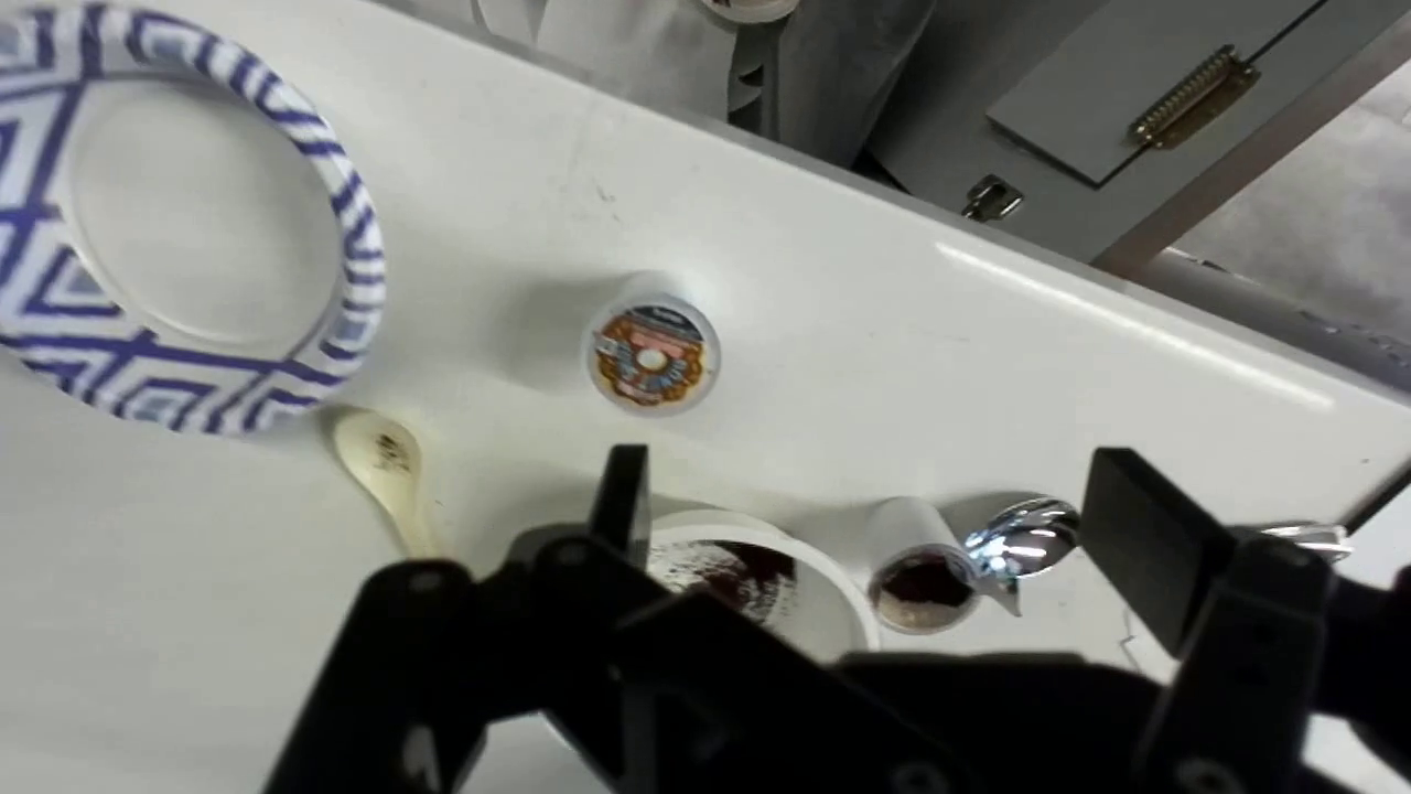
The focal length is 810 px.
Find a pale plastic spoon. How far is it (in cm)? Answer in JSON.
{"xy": [380, 453], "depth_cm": 36.0}
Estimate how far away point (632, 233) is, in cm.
32.4
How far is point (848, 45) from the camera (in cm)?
58.6
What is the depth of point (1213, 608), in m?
0.10
